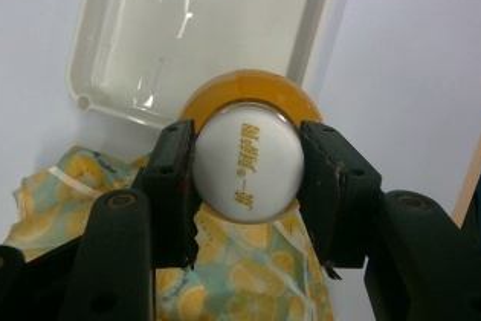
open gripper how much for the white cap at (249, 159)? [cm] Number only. 3.0
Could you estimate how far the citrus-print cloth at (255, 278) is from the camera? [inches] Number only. 10.3
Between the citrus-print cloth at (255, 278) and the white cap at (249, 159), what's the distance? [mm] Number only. 200
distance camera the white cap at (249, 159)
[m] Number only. 0.092
